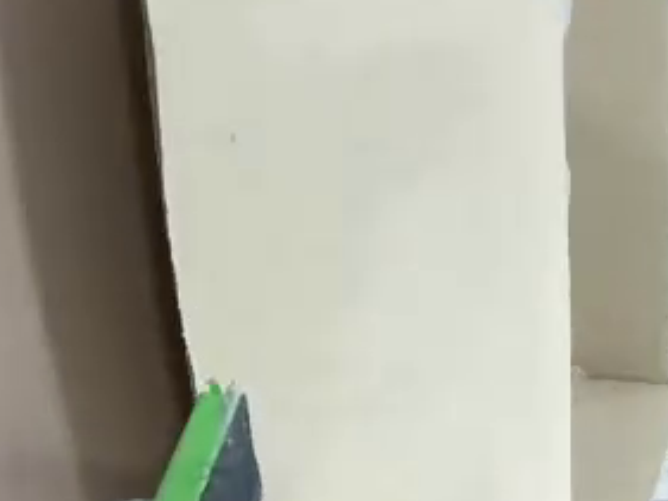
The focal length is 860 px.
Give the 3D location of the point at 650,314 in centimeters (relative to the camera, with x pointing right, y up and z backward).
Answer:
(20.8, -4.5, -54.5)

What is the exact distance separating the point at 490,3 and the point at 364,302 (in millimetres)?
88

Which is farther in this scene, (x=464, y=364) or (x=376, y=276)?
(x=464, y=364)

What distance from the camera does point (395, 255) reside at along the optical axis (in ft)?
0.728

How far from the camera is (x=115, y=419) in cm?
24.2

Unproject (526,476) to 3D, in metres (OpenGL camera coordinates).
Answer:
(0.061, -0.074, -0.270)

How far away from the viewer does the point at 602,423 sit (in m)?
0.600

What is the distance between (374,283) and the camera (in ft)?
0.720

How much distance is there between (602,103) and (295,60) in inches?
13.08

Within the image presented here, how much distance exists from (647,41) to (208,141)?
39.5 cm

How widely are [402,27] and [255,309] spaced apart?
0.078 metres

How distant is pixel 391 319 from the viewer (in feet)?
0.739

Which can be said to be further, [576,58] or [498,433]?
[576,58]

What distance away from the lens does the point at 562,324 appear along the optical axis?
0.268 meters

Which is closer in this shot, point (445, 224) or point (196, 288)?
point (196, 288)

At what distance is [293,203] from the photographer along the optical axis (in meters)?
0.201

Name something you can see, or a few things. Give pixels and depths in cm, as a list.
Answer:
- cardboard box (388, 134): 21.3 cm

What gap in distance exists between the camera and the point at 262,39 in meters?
0.188
